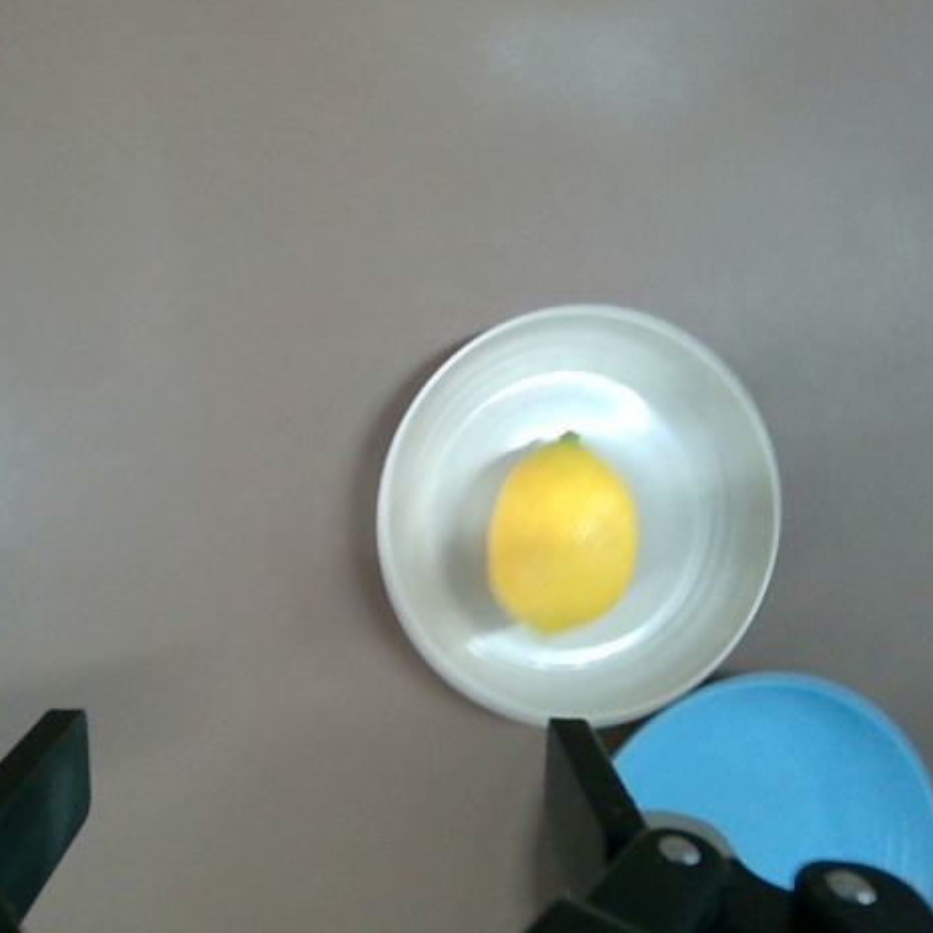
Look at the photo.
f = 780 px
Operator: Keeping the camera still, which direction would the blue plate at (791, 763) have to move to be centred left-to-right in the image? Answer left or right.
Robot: left
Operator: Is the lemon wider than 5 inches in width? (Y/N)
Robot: N
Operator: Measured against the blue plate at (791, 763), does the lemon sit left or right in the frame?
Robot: left
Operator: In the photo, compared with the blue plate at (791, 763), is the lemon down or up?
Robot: up
